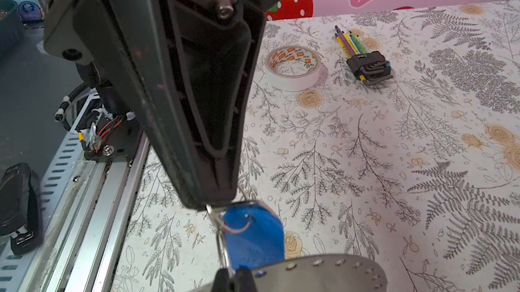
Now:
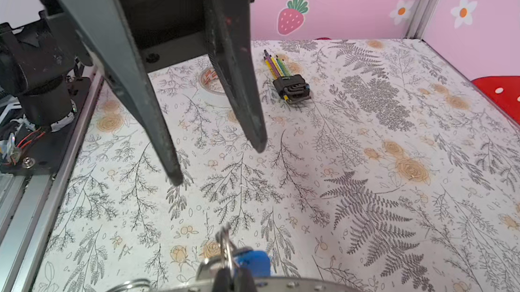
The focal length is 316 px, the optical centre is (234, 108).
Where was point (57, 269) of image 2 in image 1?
[136, 254]
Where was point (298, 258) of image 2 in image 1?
[383, 259]
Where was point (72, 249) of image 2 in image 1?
[150, 234]
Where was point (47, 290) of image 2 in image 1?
[129, 273]
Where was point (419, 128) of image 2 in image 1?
out of view
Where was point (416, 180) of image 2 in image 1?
out of view
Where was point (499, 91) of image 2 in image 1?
out of view
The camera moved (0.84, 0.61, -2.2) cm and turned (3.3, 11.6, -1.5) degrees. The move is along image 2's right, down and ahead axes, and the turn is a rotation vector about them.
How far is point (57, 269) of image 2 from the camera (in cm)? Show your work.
Match in image 1: (136, 254)
Lens distortion: small, but non-square pixels can throw off triangulation
Depth ~ 32.4 cm
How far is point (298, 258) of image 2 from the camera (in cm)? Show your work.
Match in image 1: (383, 259)
Lens distortion: small, but non-square pixels can throw off triangulation
Depth ~ 34.5 cm
